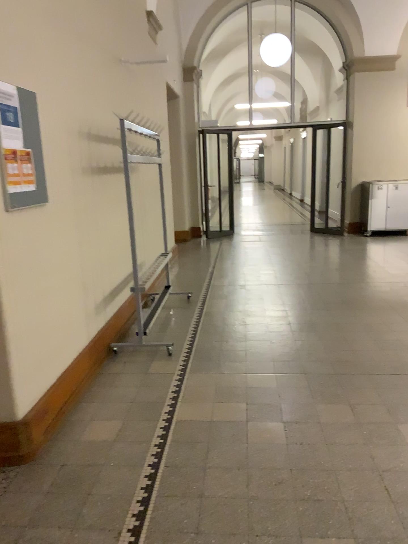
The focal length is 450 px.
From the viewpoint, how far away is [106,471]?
2148 mm

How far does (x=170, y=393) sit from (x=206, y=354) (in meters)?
0.64

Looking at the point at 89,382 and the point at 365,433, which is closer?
the point at 365,433

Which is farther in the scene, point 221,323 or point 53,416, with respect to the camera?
point 221,323

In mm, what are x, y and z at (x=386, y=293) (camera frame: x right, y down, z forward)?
(1932, 287, 4766)

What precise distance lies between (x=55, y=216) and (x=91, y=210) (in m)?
0.68

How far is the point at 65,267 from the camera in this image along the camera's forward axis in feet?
9.30

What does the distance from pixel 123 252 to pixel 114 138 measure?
3.48 ft

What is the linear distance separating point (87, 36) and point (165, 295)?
2.65m

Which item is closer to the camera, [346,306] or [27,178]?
[27,178]

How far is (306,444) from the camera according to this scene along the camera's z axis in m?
2.30

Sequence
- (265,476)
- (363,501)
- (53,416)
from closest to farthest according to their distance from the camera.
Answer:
(363,501), (265,476), (53,416)

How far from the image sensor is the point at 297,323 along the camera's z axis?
13.2 ft

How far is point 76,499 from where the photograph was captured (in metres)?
1.98

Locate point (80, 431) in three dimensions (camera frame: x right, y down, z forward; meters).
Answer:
(-0.67, 0.91, 2.50)

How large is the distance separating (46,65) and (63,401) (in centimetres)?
194

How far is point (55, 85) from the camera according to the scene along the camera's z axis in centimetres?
270

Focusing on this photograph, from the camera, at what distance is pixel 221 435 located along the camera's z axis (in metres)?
2.41

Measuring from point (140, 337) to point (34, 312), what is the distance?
1.40m

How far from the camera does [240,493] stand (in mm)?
1975

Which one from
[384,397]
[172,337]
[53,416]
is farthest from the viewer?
[172,337]

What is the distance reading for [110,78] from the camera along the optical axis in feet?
12.7

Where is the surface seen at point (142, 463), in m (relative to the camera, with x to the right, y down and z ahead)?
(-0.30, 0.96, 2.20)
